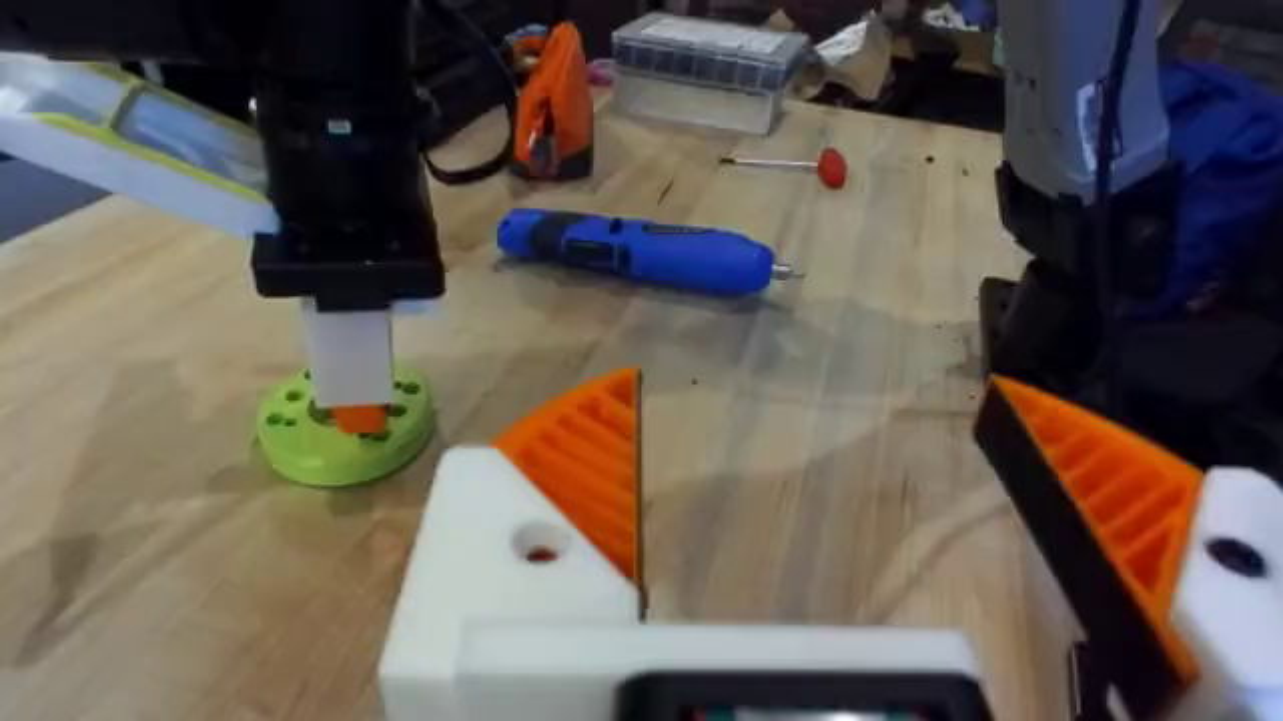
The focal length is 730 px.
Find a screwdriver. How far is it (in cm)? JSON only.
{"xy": [710, 261], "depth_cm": 51.1}
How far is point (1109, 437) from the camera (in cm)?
19.0
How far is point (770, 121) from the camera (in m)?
0.802
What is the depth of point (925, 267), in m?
0.593
